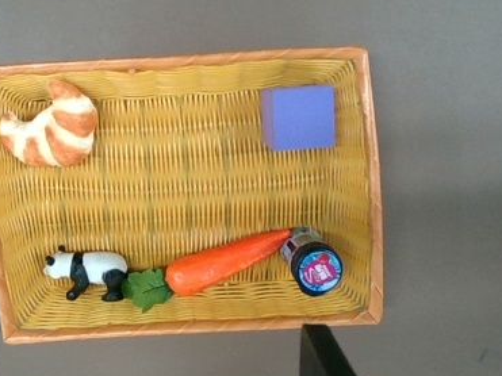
Question: If pixels are streamed from the bottom row upward, does the toy carrot arrive after the purple cube at (298, 116)?
Answer: no

Question: At the same distance, could all of the toy carrot be captured in a frame sized to just contain the light orange-yellow basket at (359, 71)?
Answer: yes

Question: Which way, left or right in the camera view, would the toy carrot need to slide to close the horizontal gap with the purple cube at (298, 116)?
Answer: right

Question: At the same distance, could all of the light orange-yellow basket at (359, 71) be captured in a frame sized to just contain the toy carrot?
Answer: no

Question: If the robot kept only the right half of the image, would the croissant still be visible?
Answer: no

Question: Mirror this picture across its vertical midline: is the croissant now left or right of centre?
Answer: right

